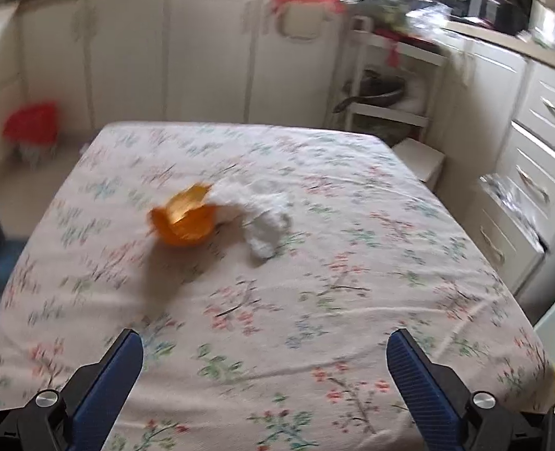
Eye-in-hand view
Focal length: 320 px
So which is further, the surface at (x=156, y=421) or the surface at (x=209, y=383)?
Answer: The surface at (x=209, y=383)
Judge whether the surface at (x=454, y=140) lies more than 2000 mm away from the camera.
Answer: No
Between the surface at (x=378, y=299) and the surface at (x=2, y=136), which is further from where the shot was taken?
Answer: The surface at (x=2, y=136)
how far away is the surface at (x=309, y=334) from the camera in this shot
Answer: 225 mm
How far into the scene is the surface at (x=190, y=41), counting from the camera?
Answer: 1138 mm
